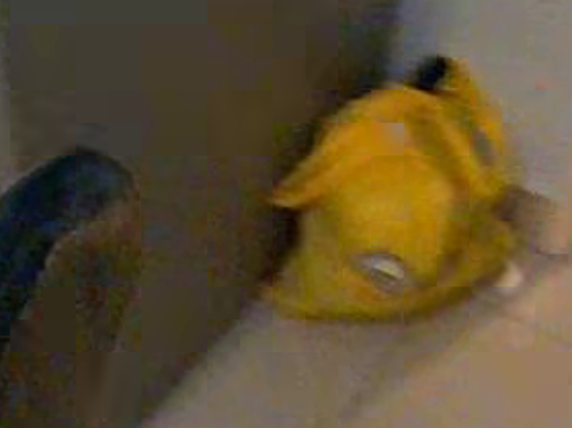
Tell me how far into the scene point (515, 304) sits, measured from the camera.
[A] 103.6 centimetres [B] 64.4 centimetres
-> [A] 103.6 centimetres
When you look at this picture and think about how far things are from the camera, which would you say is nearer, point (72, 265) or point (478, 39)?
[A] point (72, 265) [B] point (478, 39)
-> [A] point (72, 265)
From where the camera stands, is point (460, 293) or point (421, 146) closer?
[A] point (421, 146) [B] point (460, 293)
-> [A] point (421, 146)
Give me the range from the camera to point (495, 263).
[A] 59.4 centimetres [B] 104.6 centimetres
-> [B] 104.6 centimetres
